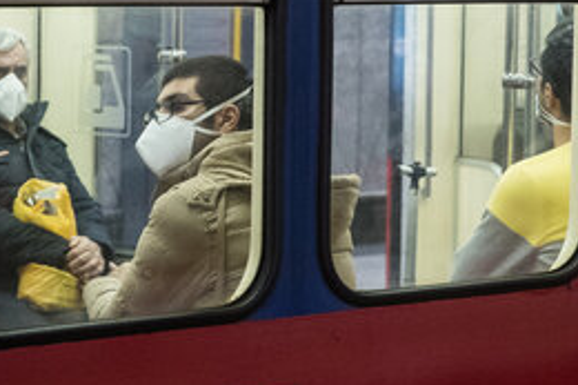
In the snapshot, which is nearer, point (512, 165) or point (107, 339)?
point (107, 339)

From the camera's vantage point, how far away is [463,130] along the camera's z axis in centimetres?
445

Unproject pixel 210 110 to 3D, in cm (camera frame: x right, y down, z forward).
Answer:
(-17, -17, 400)

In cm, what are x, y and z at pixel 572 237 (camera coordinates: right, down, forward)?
(68, 11, 453)

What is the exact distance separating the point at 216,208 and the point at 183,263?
0.14 meters

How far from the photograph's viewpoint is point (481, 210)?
4.46m

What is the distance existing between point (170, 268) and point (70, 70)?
492 mm

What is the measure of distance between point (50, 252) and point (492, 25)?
1.21 metres

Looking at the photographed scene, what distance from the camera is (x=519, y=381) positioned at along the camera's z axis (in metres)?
4.44

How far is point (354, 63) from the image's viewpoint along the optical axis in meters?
4.14

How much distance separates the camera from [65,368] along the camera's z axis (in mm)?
3758

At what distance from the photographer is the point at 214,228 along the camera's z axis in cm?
404

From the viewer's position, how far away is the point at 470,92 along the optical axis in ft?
14.4

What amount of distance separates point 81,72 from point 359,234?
0.78m

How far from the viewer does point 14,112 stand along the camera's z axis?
3746mm

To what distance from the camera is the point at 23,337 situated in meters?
3.71

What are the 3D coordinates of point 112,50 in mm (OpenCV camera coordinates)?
(-358, -288, 3822)

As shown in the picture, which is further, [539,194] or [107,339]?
[539,194]

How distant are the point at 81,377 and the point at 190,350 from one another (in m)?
0.25

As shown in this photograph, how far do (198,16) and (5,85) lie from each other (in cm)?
44
